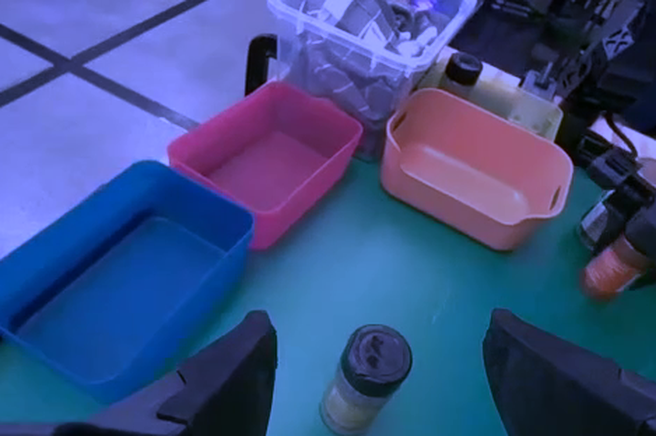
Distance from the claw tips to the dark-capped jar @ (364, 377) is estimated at 18.6 centimetres.
